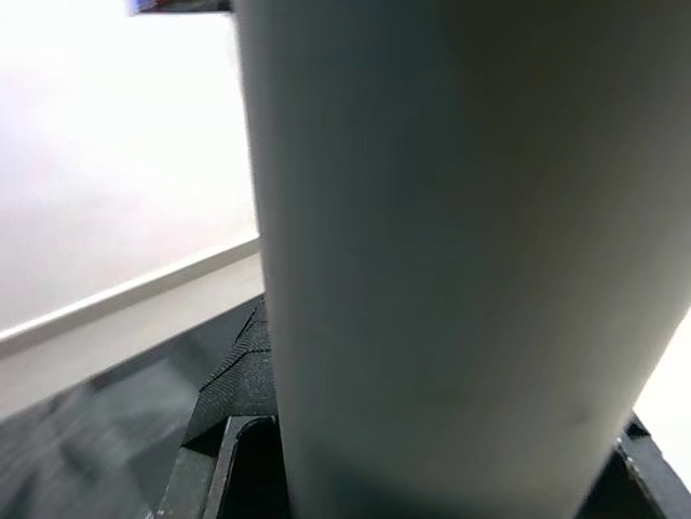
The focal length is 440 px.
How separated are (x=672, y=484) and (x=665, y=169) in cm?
4.6

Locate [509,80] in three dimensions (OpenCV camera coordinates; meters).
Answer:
(0.013, -0.013, 0.034)

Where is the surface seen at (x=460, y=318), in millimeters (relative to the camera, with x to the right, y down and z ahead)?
(11, 7, 43)

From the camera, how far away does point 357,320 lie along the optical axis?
0.05m

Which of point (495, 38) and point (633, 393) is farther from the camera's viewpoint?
point (633, 393)

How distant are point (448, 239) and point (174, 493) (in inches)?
1.86

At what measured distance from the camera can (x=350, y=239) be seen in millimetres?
42

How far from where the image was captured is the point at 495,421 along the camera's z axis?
0.05 meters

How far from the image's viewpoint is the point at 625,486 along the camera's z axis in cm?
6.0

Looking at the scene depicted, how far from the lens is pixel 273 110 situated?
0.04m

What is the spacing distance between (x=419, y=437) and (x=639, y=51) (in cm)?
4.4

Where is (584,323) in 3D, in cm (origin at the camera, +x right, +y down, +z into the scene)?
(2.4, 0.7, 4.4)

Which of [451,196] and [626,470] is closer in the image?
[451,196]

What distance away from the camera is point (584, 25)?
0.03 m

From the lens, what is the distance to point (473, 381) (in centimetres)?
4.7

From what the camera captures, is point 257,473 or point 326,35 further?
point 257,473

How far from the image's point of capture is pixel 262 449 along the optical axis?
6.2cm

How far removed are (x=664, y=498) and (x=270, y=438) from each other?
5.3cm

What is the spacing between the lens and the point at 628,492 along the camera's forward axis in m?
0.06
